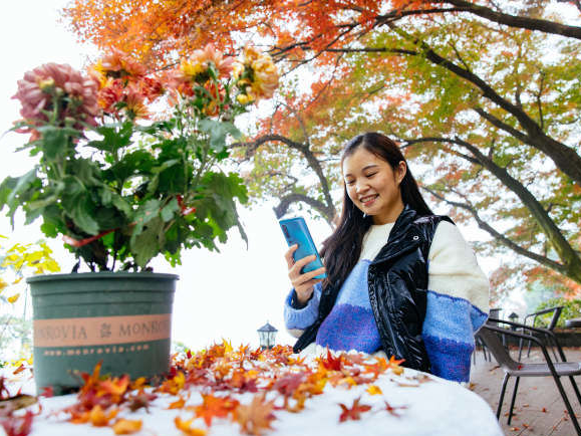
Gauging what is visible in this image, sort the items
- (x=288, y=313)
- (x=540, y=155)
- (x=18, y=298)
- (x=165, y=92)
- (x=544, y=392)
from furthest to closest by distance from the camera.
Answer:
(x=540, y=155) > (x=544, y=392) > (x=18, y=298) > (x=288, y=313) > (x=165, y=92)

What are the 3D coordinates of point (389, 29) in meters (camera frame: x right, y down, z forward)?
(1.38, -2.62, 5.94)

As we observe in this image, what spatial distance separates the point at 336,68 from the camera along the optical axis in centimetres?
669

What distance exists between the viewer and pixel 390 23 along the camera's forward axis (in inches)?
222

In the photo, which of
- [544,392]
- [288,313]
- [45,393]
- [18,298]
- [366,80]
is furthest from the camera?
[366,80]

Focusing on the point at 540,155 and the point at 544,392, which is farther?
the point at 540,155

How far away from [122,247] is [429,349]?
101 centimetres

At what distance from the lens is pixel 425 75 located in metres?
5.61

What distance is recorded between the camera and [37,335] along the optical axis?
2.44 feet

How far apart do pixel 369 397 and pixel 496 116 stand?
7965 millimetres

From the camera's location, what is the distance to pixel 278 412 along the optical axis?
57 centimetres

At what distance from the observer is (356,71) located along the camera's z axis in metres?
6.07

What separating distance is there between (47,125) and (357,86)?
6598 millimetres

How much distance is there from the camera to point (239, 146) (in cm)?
641

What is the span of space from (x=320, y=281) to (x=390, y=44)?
4.90m

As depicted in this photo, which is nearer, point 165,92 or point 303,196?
point 165,92

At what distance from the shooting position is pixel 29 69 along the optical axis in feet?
2.32

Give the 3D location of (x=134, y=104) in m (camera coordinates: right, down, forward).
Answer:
(-0.32, -0.23, 0.87)

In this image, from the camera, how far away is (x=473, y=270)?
4.43ft

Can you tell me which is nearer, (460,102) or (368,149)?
(368,149)

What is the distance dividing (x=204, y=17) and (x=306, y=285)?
3.98m

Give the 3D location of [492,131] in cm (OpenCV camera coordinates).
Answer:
(362, -155, 762)

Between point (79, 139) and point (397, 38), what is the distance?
5.77m
